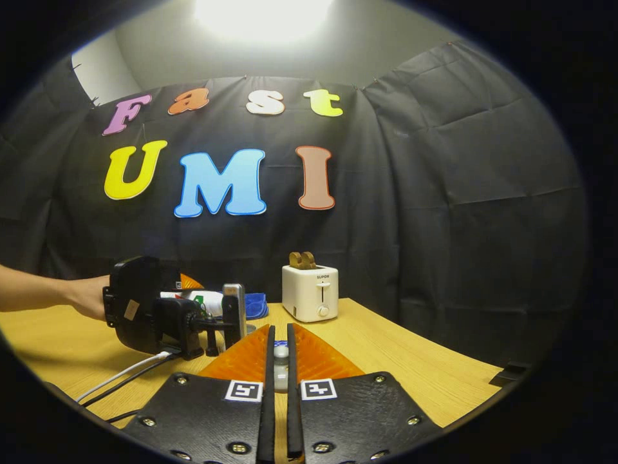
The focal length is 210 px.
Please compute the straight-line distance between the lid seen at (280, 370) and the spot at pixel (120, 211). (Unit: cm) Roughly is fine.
I get 95 cm.
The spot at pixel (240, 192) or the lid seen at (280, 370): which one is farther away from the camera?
The spot at pixel (240, 192) is further away.
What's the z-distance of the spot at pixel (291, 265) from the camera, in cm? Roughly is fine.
Approximately 66 cm.
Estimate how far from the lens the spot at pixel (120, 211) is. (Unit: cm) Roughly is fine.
It's roughly 59 cm from the lens.
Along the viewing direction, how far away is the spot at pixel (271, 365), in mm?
83 mm, roughly.
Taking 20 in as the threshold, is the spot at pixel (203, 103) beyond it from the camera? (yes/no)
yes
